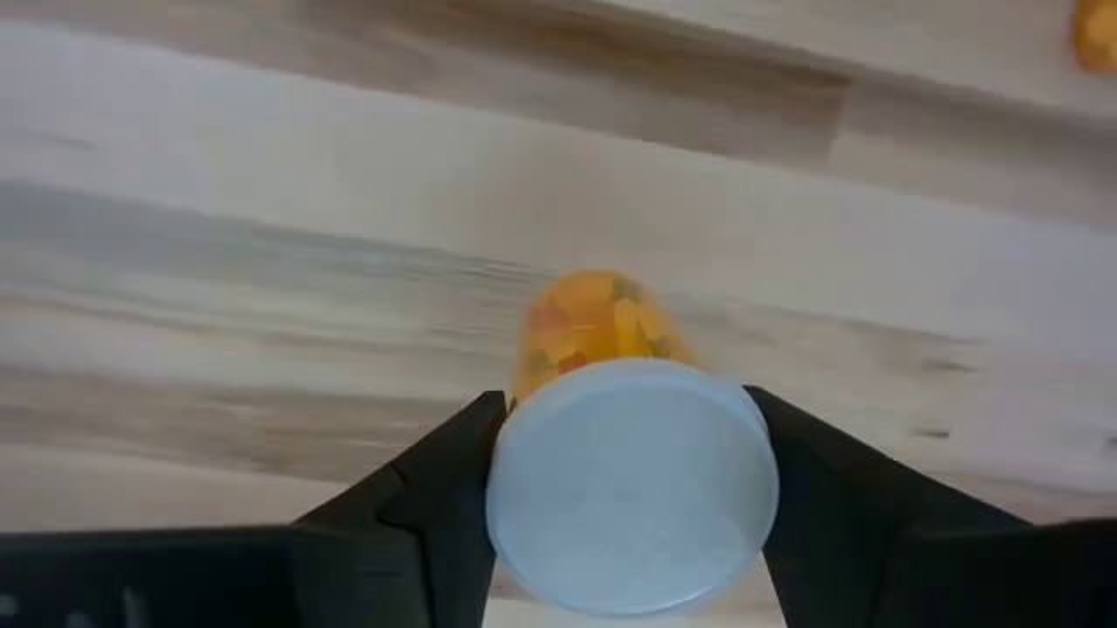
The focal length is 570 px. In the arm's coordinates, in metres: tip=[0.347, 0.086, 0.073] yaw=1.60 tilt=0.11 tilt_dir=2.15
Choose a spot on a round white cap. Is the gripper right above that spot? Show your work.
Round white cap: at (632, 485)
Spot straight below the gripper: (616, 418)
Offset right in the image ~ -0.004 m
Offset up in the image ~ 0.004 m
Image right, in the arm's axes = (cos(yaw), sin(yaw)) = (cos(1.60), sin(1.60)) = (-0.029, 1.000)
Image up, in the arm's axes = (-sin(yaw), cos(yaw)) = (-1.000, -0.029)
Move = offset right * image right + offset up * image up = -0.004 * (-0.029, 1.000) + 0.004 * (-1.000, -0.029) = (-0.004, -0.004) m
New position = tip + move = (0.347, 0.086) + (-0.004, -0.004) = (0.343, 0.082) m
Distance to move = sqrt((-0.004)**2 + (-0.004)**2) = 0.006 m
Lined up (within 0.02 m)? 0.006 < 0.02, so yes
